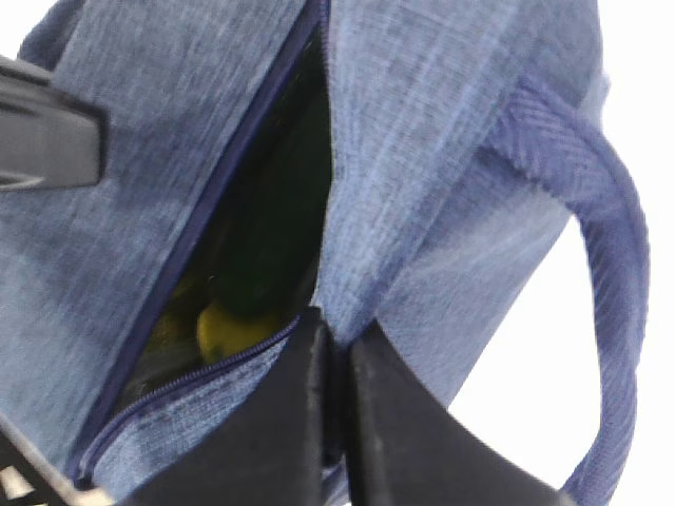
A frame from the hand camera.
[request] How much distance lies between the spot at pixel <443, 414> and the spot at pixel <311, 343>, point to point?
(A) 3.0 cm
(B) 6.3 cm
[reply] (A)
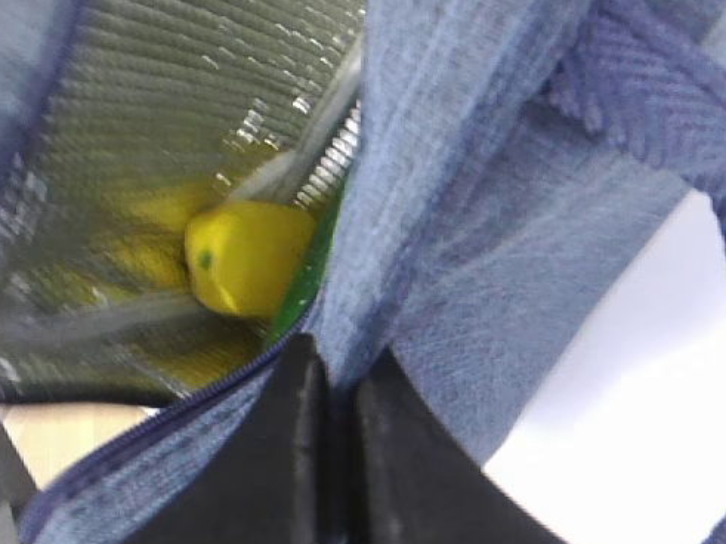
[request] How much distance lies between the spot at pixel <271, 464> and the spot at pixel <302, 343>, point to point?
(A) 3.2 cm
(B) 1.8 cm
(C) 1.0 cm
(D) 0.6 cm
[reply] (A)
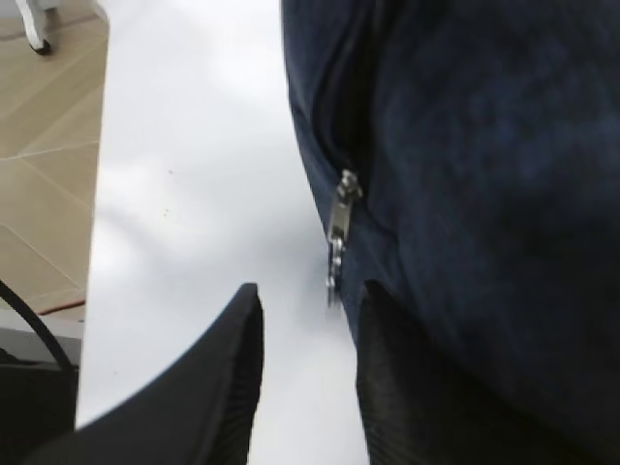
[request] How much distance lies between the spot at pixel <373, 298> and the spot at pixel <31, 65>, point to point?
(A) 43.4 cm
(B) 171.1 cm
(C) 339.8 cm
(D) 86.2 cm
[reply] (B)
